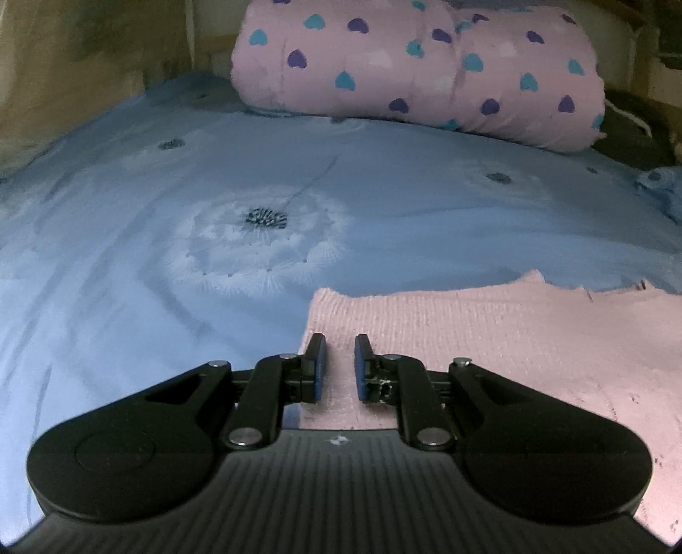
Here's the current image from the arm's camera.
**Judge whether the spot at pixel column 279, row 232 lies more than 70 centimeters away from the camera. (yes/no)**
no

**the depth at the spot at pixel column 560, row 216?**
35.6 centimeters

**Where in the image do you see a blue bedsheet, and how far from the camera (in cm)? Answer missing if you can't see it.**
column 171, row 256, 26.1 centimeters

